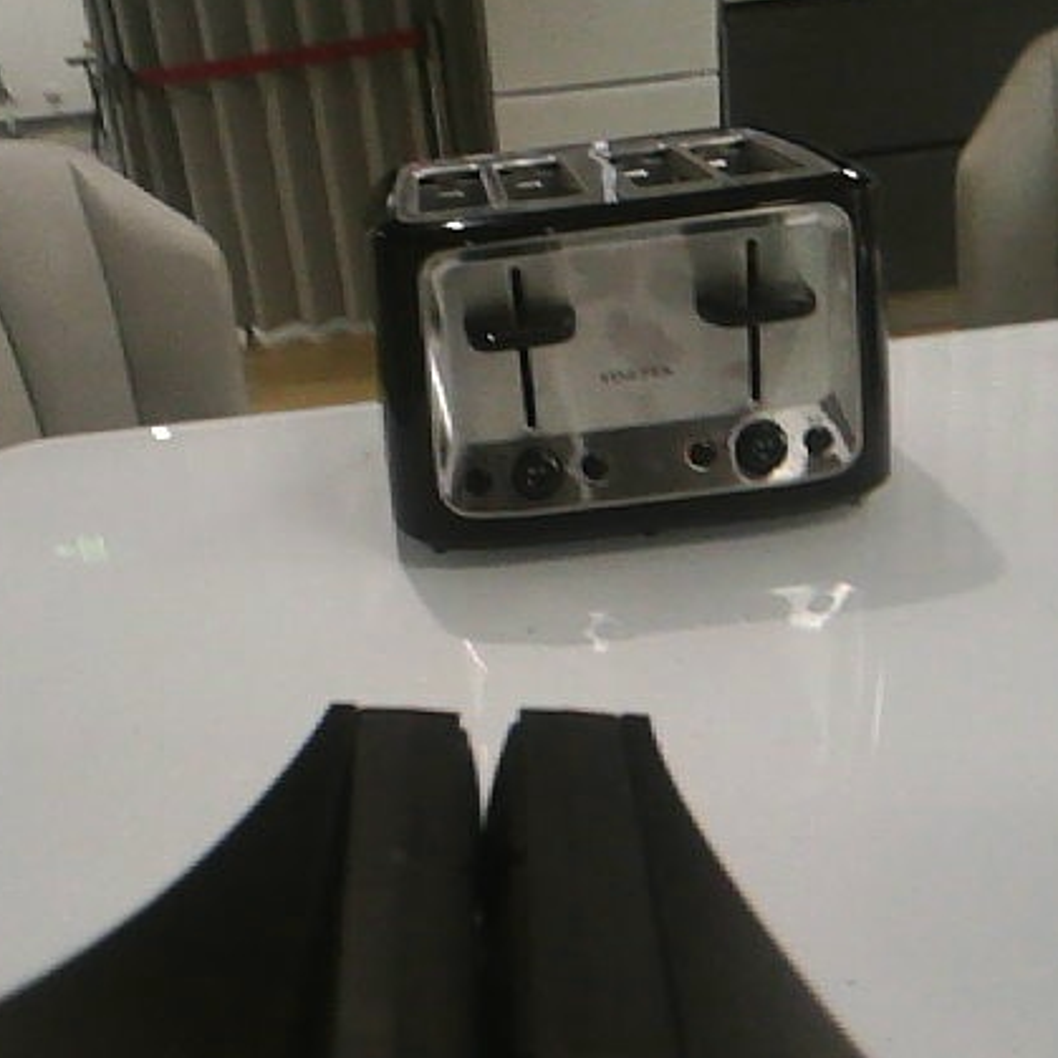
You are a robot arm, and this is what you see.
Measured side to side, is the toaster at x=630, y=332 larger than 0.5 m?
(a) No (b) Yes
a
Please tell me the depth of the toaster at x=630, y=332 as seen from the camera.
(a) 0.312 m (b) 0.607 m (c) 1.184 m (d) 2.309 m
b
